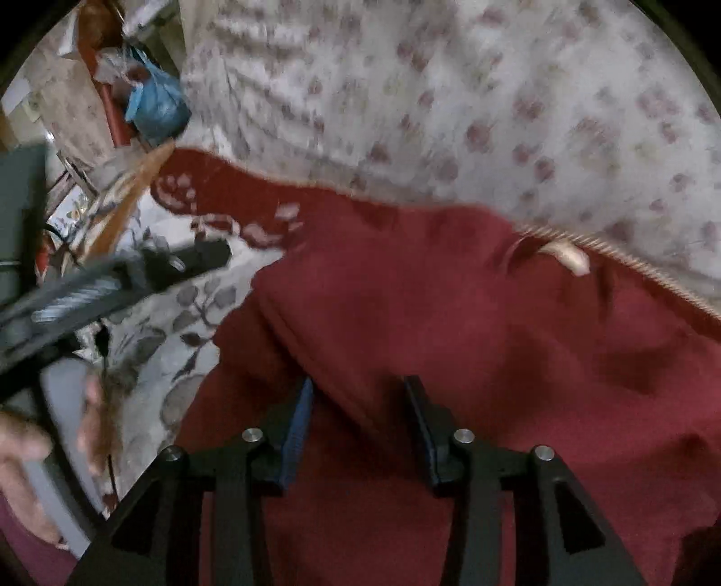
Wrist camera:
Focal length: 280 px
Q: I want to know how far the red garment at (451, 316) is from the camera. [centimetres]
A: 14.5
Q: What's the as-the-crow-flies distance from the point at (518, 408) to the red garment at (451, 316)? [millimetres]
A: 62
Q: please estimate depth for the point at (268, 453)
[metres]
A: 0.073
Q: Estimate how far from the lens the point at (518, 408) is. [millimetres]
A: 109
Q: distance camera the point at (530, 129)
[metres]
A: 0.164
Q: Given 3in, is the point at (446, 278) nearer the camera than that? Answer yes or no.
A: No
